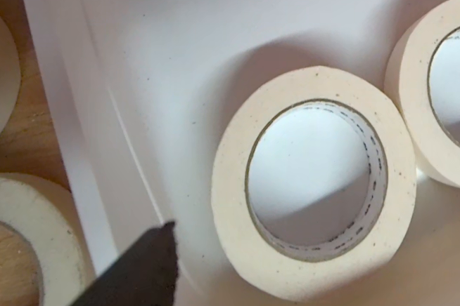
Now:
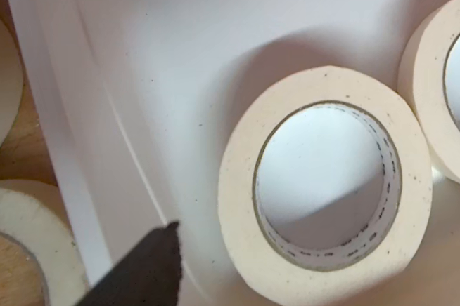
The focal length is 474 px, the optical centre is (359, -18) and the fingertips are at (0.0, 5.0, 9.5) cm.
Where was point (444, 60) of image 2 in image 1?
[429, 63]
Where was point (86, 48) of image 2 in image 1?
[89, 43]
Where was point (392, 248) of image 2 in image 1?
[377, 240]
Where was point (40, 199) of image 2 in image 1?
[37, 189]
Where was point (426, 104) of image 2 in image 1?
[411, 105]
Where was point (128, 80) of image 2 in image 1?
[125, 78]
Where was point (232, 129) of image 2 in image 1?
[226, 125]
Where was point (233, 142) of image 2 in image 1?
[226, 137]
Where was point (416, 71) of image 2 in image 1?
[402, 73]
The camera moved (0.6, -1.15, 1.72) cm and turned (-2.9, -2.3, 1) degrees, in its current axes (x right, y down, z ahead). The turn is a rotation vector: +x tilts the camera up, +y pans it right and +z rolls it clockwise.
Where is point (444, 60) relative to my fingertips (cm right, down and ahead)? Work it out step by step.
Match in image 1: (429, 63)
Lens distortion: small
Corrected for the turn = (429, 63) rotated by (2.9, 2.3, -1) degrees = (449, 38)
Parallax in y = 38 - 60 = -22 px
Pixels from centre = 38 - (-18) = 56 px
Depth = (focal length * move down - pixels from centre * move ahead) / parallax = (474 * (-1.15) - 56 * 1.72) / (-22) = (-545.1 - 96.32) / (-22) = -641.42 / (-22) = 29.2 cm
Right of the camera ~ 5.2 cm
Down from the camera ~ 4.5 cm
Offset = (right, down, depth) - fingertips = (5.2, 4.5, 29.2) - (0.0, 5.0, 9.5) = (5.2, -0.5, 19.7) cm
Between the fingers? no
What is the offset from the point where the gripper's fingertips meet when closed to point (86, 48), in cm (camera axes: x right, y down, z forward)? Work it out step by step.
Match in image 1: (89, 43)
Lens distortion: small
Corrected for the turn = (89, 43) rotated by (2.9, 2.3, -1) degrees = (116, 22)
Parallax in x = 116 - 86 = 30 px
Pixels from centre = 116 - 359 = -243 px
Depth = (focal length * move right - pixels from centre * move ahead) / parallax = (474 * 0.6 - (-243) * 1.72) / 30 = (284.4 - (-417.96)) / 30 = 702.36 / 30 = 23.4 cm
Right of the camera ~ -13.6 cm
Down from the camera ~ 3.0 cm
Offset = (right, down, depth) - fingertips = (-13.6, 3.0, 23.4) - (0.0, 5.0, 9.5) = (-13.6, -2.0, 13.9) cm
Between the fingers? no
